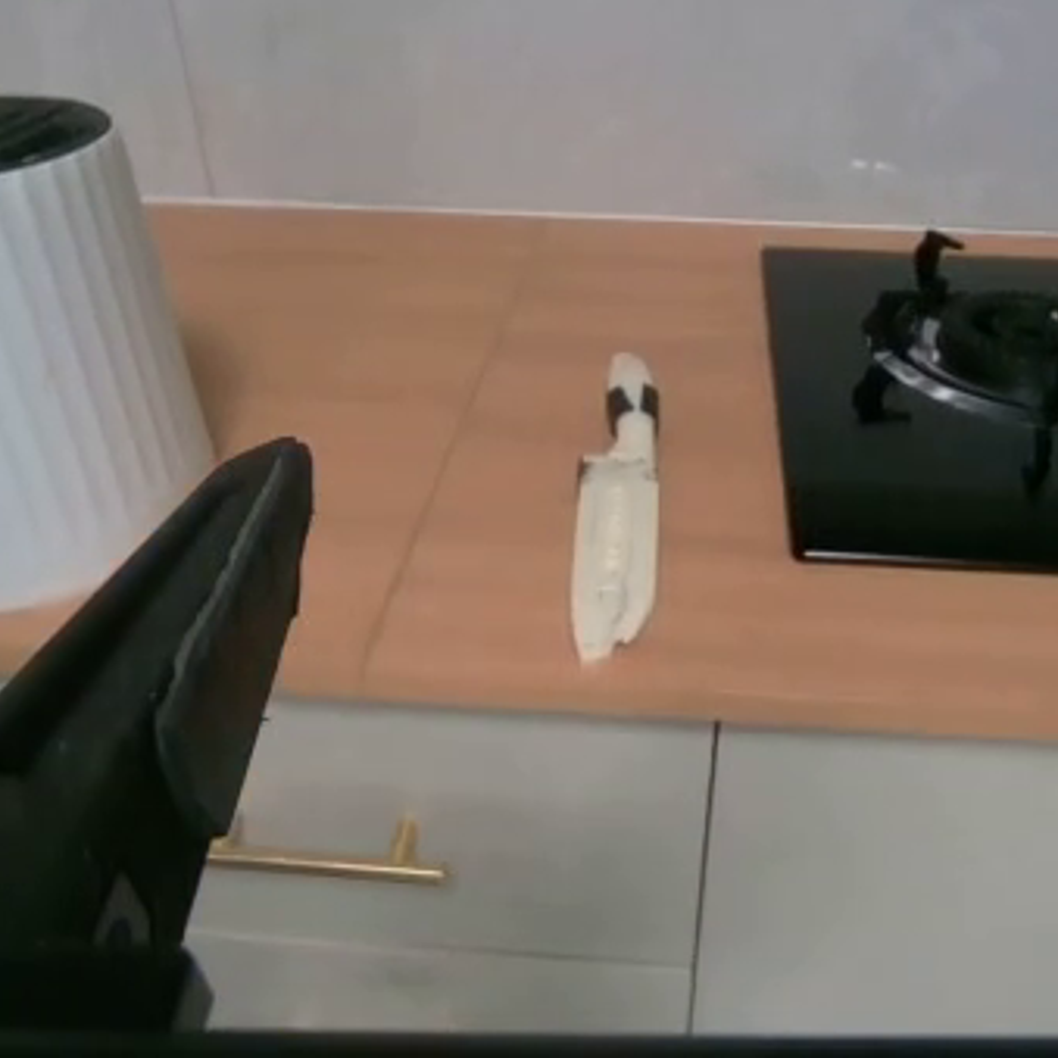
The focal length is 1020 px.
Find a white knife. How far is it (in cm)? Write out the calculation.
Position in the image: (616, 547)
Edges: (578, 507), (656, 507)
Span in the image = 656 − 578 = 78 px
Real span ≈ 4.0 cm
Distance = focal length × real span ÷ span in the image = 1020 × 4.0 ÷ 78 = 52.3 cm
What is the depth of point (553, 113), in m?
0.843
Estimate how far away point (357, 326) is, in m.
0.713
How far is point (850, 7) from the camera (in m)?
0.781
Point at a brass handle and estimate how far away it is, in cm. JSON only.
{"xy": [394, 869], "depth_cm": 51.1}
